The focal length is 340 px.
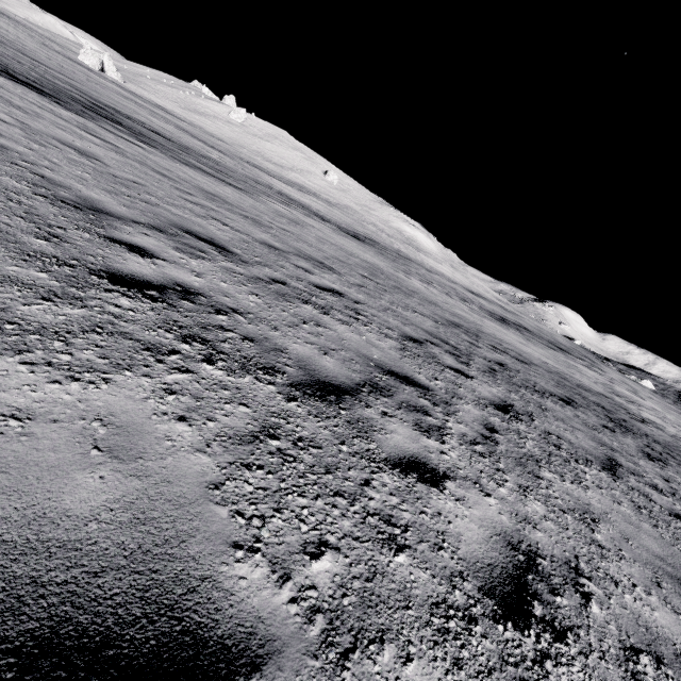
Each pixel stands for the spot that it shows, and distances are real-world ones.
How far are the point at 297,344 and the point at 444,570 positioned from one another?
8.75 feet

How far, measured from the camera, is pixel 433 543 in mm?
2340

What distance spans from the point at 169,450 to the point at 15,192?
13.5 ft

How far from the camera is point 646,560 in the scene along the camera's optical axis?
368 centimetres

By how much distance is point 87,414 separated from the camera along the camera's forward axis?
6.21ft

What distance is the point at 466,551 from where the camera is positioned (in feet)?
7.97

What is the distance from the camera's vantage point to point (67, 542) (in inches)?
53.4

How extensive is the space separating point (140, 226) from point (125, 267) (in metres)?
1.76

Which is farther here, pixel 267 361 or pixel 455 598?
pixel 267 361

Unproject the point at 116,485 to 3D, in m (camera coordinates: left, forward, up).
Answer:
(1.08, 1.64, -0.70)

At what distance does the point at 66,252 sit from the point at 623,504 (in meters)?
7.50

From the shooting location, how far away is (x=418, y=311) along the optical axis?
10820 mm

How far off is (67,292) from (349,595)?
9.86ft

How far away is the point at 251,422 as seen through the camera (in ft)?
8.17

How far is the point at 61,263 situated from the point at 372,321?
194 inches

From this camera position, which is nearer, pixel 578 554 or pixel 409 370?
pixel 578 554

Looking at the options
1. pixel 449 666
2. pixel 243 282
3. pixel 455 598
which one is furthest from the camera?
pixel 243 282

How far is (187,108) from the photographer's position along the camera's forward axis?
213 ft

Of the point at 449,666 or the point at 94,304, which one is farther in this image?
the point at 94,304

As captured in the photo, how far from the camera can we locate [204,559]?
5.08 ft

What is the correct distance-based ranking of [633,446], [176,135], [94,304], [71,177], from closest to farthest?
[94,304] → [71,177] → [633,446] → [176,135]

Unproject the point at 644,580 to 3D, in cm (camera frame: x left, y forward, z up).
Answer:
(-294, 329, -232)

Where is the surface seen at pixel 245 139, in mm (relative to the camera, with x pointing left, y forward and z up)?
(18792, 67188, 39578)
